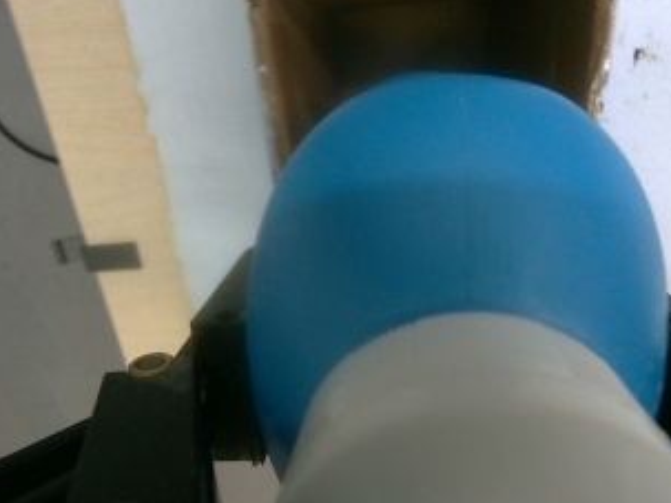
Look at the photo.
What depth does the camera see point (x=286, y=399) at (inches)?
3.3 in
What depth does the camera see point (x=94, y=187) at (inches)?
14.3 in
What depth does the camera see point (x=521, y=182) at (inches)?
3.0 in
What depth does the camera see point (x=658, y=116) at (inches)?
10.9 in
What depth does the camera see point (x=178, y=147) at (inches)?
13.0 in
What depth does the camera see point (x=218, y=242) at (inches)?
13.8 in
